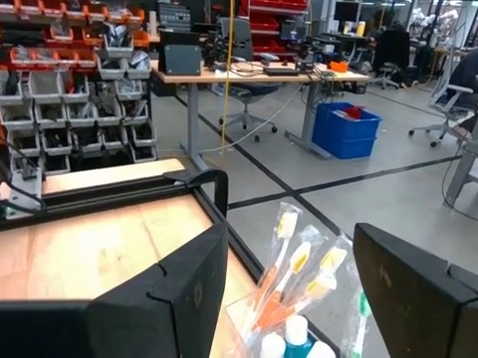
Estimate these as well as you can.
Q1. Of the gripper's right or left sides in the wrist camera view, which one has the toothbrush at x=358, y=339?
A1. right

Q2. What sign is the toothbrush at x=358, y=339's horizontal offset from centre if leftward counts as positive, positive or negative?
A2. negative

